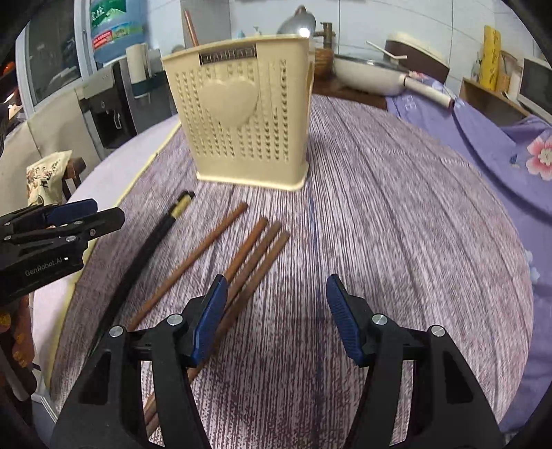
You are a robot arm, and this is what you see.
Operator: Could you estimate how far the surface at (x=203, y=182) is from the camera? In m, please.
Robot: 0.246
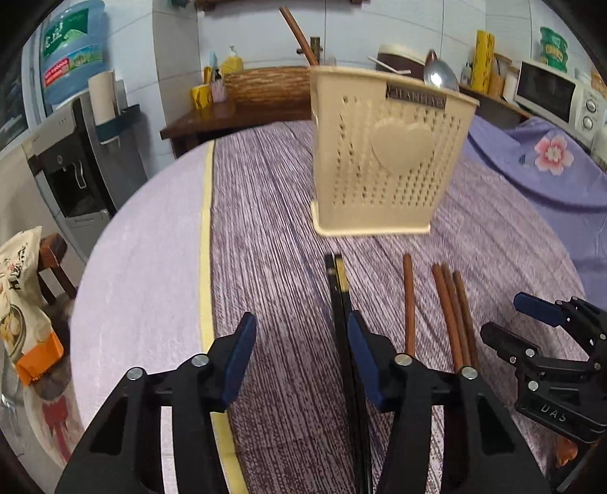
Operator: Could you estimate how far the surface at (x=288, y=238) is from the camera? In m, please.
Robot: 0.230
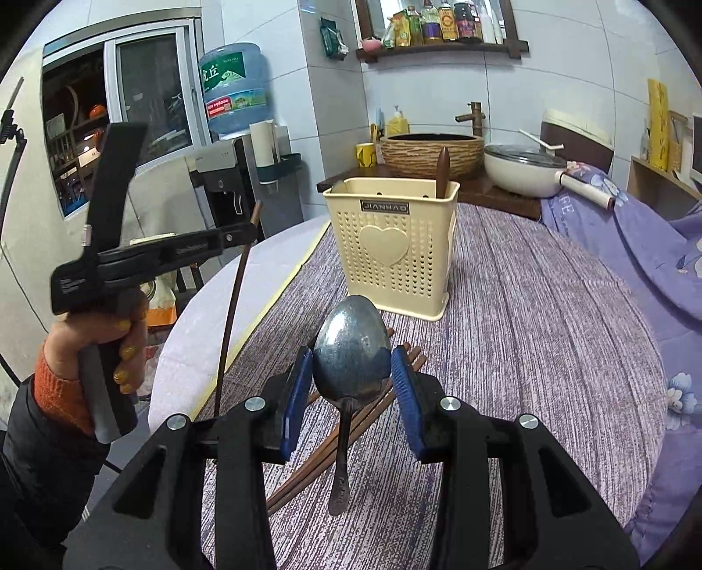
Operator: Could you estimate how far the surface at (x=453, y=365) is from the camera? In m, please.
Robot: 0.261
